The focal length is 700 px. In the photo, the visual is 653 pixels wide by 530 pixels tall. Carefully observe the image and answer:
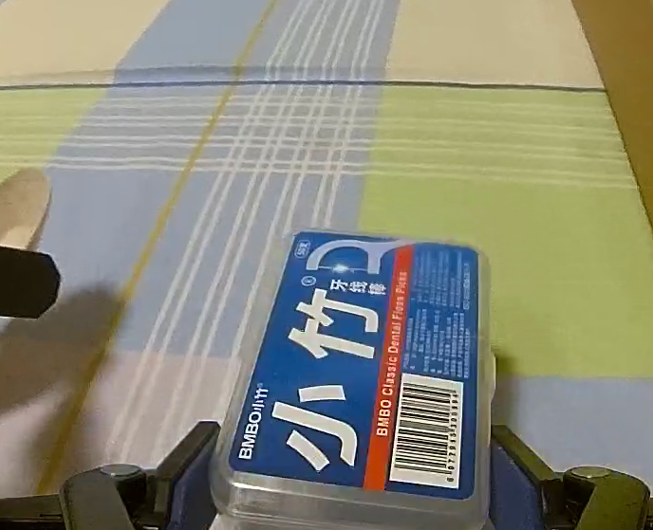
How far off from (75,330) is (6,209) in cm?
4.9

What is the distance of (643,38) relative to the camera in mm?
250

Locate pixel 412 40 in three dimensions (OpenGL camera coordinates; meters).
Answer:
(0.045, 0.119, -0.363)

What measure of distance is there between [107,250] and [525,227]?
156 millimetres

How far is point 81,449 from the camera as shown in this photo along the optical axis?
197mm

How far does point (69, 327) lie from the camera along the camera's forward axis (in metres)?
0.23

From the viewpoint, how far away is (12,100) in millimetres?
355

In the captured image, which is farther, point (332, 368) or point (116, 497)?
point (332, 368)

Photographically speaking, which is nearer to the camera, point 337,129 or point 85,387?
point 85,387

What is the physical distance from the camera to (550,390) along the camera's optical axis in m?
0.20

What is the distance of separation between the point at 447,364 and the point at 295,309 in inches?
1.30

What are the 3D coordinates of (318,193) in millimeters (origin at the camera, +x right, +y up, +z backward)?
(-3, 28, -277)

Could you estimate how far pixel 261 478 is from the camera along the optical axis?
4.59 inches

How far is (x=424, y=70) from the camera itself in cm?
34.0

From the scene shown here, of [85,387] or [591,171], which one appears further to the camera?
[591,171]

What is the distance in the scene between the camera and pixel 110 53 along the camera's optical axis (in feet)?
1.25

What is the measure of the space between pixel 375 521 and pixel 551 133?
0.750ft

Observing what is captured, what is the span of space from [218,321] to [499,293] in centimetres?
9.3

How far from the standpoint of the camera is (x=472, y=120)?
1.008ft

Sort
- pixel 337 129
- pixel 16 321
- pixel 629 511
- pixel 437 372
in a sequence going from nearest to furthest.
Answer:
pixel 629 511, pixel 437 372, pixel 16 321, pixel 337 129

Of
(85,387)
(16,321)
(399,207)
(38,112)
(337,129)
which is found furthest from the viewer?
(38,112)

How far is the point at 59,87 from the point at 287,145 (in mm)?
147

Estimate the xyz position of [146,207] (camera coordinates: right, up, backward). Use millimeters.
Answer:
(-72, 23, -279)
